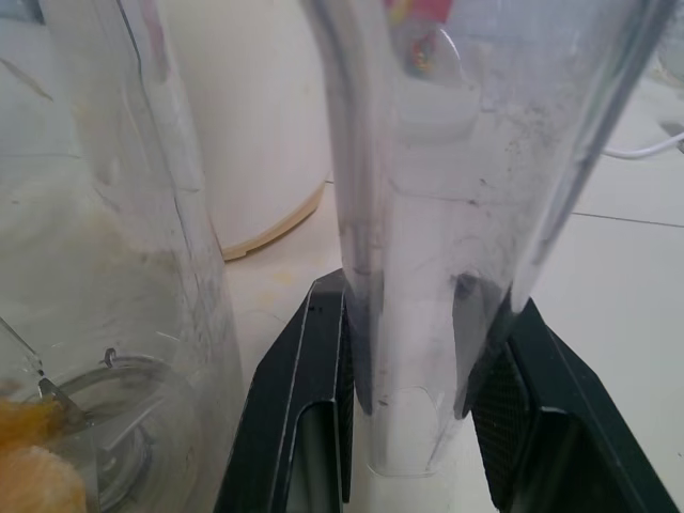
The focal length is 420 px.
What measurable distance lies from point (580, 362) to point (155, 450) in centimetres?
10.4

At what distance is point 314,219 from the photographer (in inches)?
8.02

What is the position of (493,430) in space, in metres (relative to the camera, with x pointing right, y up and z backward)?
(0.026, -0.029, -0.071)

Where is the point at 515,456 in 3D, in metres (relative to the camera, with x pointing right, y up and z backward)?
(0.027, -0.031, -0.065)

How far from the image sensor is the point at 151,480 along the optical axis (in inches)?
4.19

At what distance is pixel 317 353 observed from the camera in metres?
0.066

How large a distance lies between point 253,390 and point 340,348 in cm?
1.5

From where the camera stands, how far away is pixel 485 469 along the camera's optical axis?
0.243ft

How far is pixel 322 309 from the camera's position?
0.073m

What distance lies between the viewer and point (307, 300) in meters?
0.076

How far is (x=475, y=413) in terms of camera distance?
0.253 ft

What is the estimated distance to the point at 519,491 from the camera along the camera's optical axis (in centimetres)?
6.6

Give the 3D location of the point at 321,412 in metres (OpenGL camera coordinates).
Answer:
(-0.003, -0.023, -0.061)

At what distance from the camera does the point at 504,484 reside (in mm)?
68

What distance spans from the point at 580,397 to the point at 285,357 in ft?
0.147
